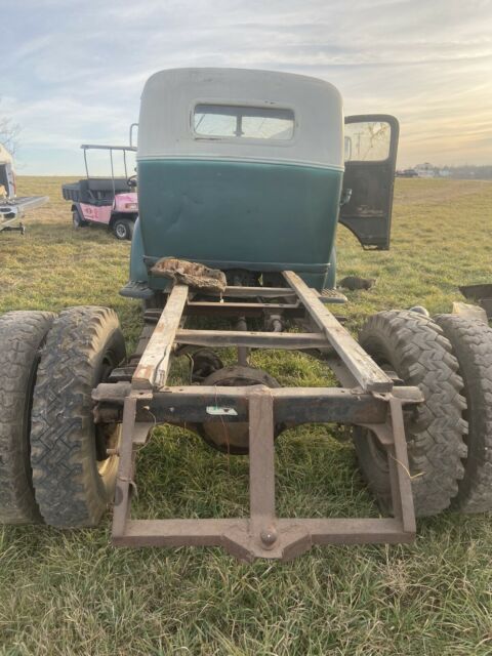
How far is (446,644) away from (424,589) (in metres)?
0.26

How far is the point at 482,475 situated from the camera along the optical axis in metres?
2.38

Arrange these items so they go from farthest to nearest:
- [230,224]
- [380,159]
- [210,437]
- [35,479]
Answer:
[380,159], [230,224], [210,437], [35,479]

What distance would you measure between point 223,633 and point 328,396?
1026 mm

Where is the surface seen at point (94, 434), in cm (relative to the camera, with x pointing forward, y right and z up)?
(238, -73, -51)

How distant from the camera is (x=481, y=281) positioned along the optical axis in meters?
9.07

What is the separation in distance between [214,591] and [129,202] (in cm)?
1133

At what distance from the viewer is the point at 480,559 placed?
2311 mm

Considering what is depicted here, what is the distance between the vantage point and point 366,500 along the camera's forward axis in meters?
2.74

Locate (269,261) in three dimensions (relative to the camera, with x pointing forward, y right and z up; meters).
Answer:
(4.31, 0.20, 0.58)

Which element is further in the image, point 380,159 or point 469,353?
point 380,159

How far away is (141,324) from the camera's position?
18.8 feet

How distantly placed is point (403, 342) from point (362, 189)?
2975mm

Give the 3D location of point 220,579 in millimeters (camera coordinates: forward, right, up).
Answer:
(2146, -109, -1096)

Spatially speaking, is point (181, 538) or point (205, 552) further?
point (205, 552)

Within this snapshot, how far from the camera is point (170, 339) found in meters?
2.56

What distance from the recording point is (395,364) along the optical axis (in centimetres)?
263

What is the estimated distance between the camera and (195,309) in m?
3.62

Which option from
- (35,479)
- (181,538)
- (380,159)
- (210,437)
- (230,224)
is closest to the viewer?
(181,538)

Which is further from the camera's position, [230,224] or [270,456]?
[230,224]

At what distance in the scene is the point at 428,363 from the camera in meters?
2.43

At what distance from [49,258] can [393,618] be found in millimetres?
9731

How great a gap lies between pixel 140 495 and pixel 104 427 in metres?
0.44
